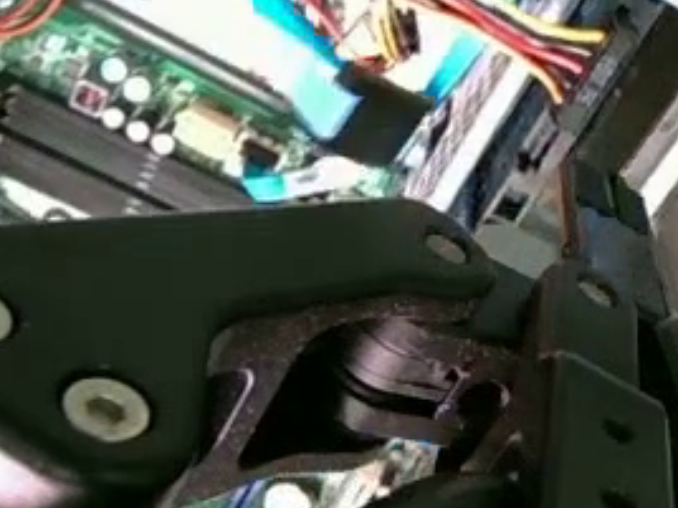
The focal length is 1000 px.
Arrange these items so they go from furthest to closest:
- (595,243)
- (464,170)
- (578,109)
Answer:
(464,170) → (578,109) → (595,243)

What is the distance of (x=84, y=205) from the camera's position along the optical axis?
388mm

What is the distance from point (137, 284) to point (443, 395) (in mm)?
42

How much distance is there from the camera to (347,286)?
101 millimetres

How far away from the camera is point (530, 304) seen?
12.5cm

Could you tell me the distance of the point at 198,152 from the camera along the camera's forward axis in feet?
1.225

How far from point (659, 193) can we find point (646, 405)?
0.413 feet

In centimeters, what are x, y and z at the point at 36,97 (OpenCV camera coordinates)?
(-10.2, -5.4, 37.0)

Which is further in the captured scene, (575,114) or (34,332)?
(575,114)

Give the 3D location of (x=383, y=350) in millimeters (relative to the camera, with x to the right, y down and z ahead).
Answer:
(5, 11, 111)

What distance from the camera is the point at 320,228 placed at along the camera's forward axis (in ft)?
0.355

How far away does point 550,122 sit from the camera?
21.1cm

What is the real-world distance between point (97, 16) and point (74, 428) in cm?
31.3

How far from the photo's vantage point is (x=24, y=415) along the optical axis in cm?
7.1

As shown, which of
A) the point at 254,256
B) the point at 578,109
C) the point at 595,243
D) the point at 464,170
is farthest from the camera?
the point at 464,170

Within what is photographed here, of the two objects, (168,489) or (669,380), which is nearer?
(168,489)

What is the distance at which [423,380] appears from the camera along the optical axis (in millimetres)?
115

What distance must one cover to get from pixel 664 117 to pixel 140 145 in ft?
0.707

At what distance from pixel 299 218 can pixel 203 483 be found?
0.095ft

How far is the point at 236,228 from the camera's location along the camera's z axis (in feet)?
0.335

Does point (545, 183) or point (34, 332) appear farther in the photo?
point (545, 183)

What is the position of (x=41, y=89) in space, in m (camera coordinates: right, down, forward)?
(-0.101, -0.057, 0.372)

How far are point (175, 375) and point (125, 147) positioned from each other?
0.303 meters
